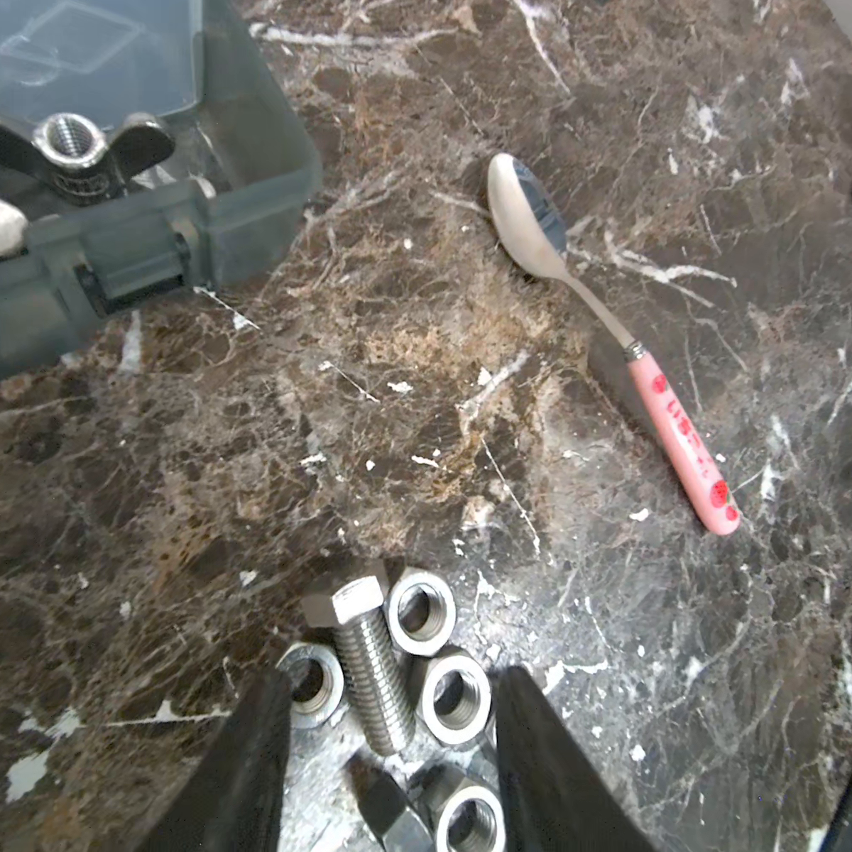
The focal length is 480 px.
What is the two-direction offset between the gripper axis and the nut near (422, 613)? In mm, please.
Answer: Right by 12 mm; down by 37 mm.
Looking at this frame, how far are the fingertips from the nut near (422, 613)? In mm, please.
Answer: 68 mm.
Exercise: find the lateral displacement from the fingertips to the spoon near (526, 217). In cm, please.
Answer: Right by 5.7 cm.
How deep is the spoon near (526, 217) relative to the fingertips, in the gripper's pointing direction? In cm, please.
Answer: 14.6 cm.
